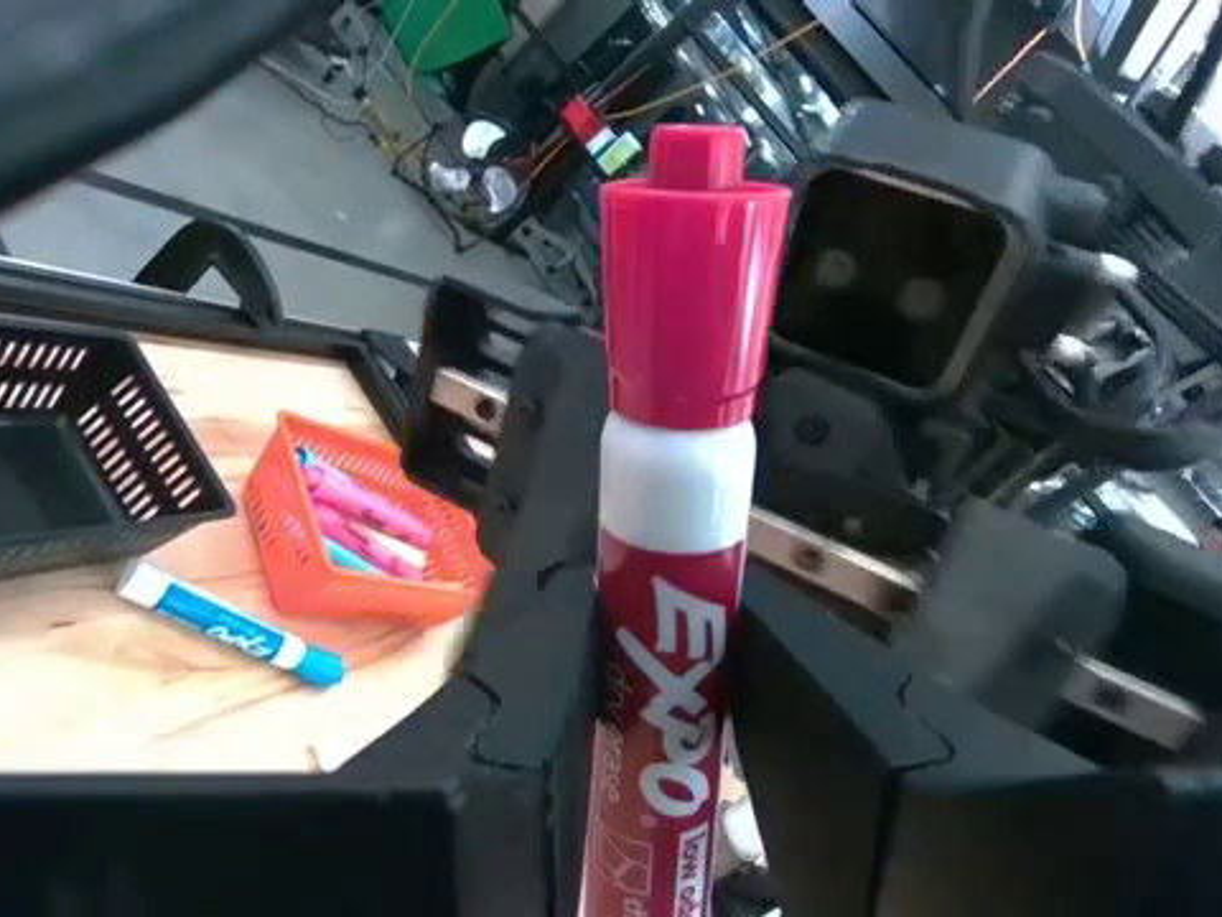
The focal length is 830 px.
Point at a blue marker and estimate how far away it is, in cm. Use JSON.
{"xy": [146, 587], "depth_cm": 37.3}
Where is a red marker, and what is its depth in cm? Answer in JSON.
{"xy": [696, 220], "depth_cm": 7.3}
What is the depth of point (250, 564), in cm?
45.3
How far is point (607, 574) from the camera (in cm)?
9.1
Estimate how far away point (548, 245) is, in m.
5.025
